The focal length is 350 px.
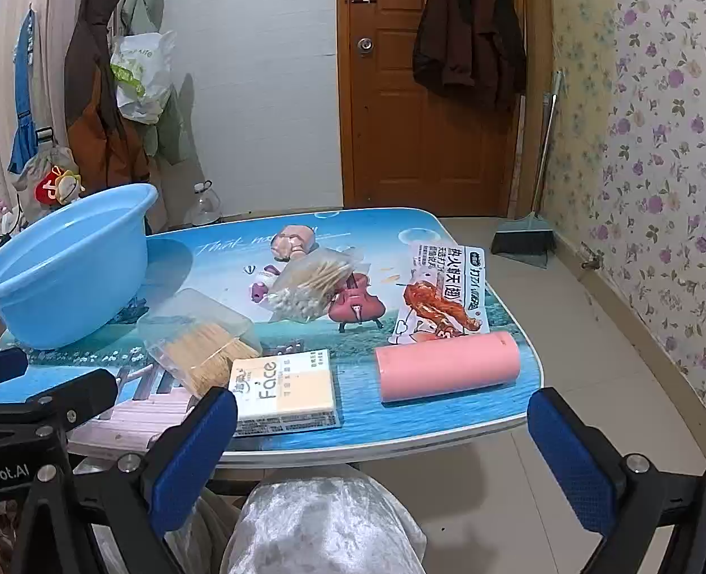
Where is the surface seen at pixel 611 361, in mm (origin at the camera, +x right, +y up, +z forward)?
(829, -244, 868)

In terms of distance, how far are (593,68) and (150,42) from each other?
1719mm

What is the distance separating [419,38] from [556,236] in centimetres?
108.5

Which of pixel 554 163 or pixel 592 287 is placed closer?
pixel 592 287

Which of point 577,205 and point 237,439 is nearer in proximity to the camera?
point 237,439

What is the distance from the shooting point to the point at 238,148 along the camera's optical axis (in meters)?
1.561

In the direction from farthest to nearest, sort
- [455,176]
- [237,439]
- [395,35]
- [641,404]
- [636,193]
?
[455,176], [395,35], [636,193], [641,404], [237,439]

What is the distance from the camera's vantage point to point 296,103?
1.452m

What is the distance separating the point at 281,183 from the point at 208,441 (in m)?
1.723

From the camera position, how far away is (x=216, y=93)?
1390 mm

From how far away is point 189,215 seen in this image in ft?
5.638

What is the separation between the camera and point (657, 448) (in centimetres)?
58.2

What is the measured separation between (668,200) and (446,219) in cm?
116.9

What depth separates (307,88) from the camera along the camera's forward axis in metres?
1.414

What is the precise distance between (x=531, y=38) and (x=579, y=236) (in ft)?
3.161

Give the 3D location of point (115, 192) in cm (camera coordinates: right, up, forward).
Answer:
(-31.1, 12.1, 36.0)

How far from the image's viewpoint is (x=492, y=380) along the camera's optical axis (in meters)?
0.191

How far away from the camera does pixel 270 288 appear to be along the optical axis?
28.5 cm

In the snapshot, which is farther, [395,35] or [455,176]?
[455,176]

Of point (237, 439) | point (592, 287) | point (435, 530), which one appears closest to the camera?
point (237, 439)

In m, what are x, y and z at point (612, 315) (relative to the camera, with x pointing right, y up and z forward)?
(0.960, -0.107, 1.020)

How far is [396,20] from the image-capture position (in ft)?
3.995

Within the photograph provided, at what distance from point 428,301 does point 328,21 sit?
1.555 metres
